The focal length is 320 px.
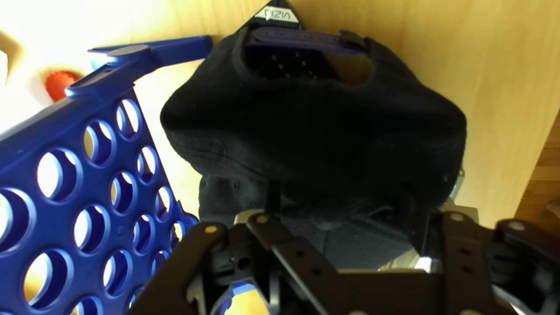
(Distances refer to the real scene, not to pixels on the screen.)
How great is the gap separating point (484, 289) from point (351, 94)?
116 mm

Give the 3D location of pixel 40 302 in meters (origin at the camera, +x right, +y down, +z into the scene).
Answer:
(-0.108, 0.064, 0.143)

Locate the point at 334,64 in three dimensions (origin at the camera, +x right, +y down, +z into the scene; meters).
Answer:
(0.035, -0.064, 0.216)

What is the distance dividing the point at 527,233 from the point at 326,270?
0.246ft

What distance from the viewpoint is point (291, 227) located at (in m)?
0.163

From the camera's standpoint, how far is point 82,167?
16.6cm

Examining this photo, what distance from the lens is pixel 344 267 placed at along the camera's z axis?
0.185 meters

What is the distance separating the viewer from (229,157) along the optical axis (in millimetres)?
169

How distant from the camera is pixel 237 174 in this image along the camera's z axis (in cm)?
16.8

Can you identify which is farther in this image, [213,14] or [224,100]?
[213,14]

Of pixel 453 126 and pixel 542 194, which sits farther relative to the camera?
pixel 542 194

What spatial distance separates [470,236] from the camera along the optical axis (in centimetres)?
10.9

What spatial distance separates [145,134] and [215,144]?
80mm

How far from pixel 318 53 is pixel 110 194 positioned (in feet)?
0.523

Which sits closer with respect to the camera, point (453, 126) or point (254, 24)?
point (453, 126)

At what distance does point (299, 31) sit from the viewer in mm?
195

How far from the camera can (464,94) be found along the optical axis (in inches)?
9.40
